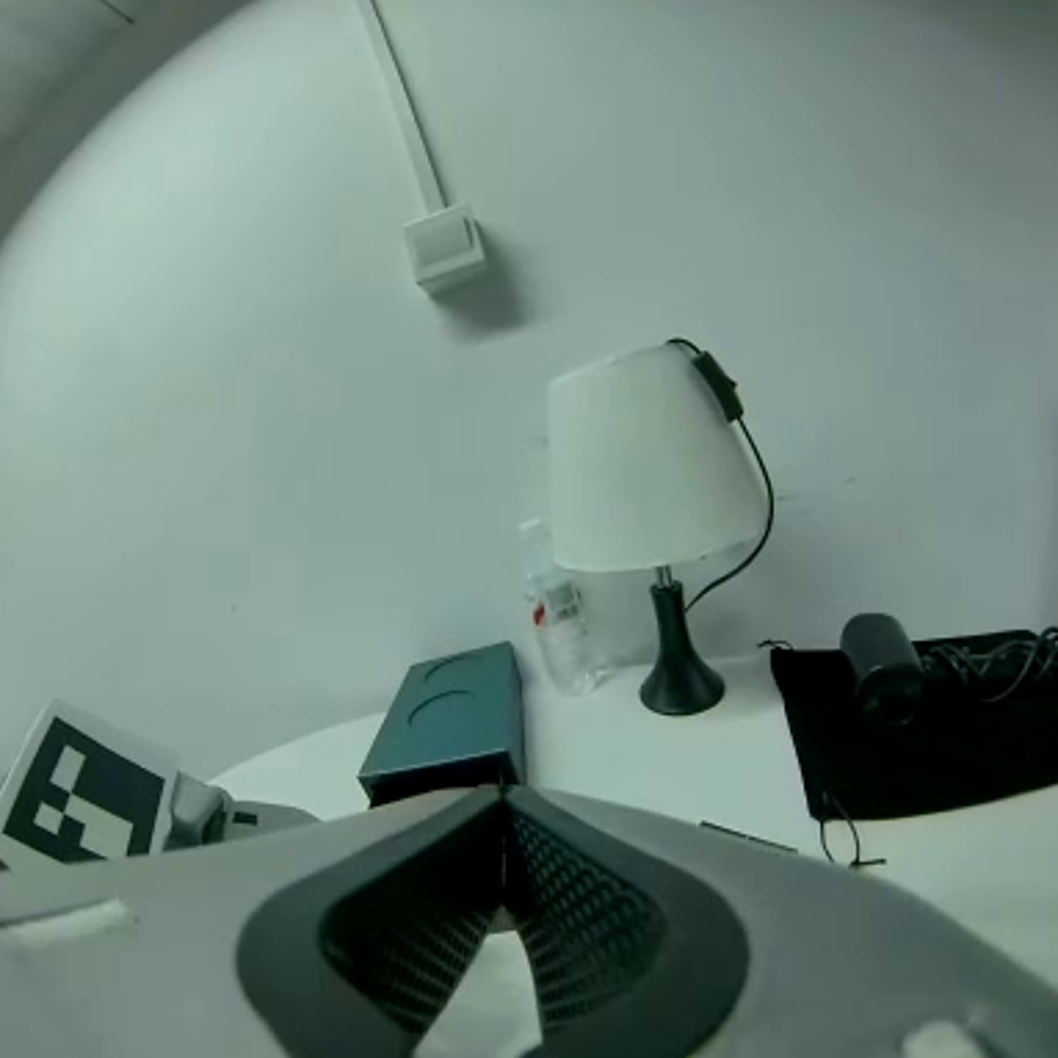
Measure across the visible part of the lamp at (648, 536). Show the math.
True span ≈ 18.9 cm
Edges: (560, 563), (769, 500)
Span in pixels = √((769 - 560)² + (563 - 500)²) = 218 px
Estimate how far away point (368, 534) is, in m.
0.56
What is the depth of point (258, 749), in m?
0.72
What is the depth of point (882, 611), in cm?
49.2
